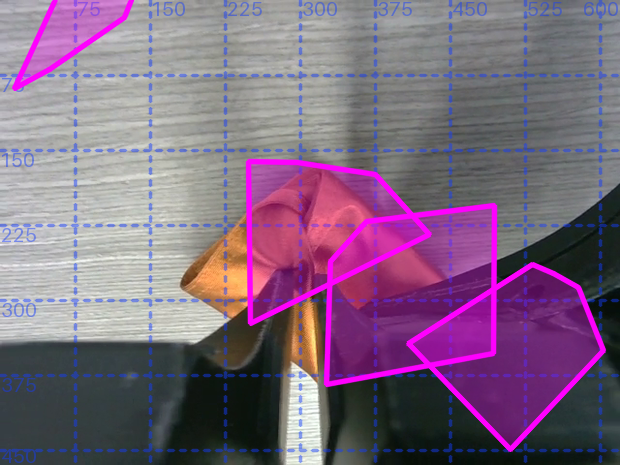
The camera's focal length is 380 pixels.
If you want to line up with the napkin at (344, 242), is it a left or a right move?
Relative to my fingers, the napkin at (344, 242) is on my right.
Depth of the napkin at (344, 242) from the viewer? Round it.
The estimated depth of the napkin at (344, 242) from the camera is 6 in.
